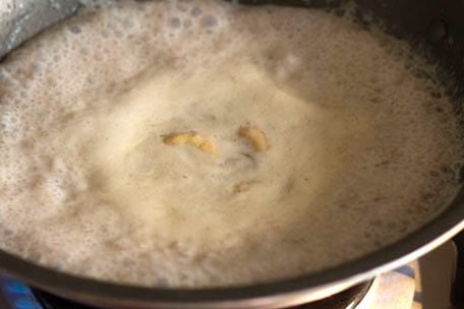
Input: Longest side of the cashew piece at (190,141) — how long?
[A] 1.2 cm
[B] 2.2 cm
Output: [B]
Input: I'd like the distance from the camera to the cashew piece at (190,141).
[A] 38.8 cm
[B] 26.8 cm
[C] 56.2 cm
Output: [C]
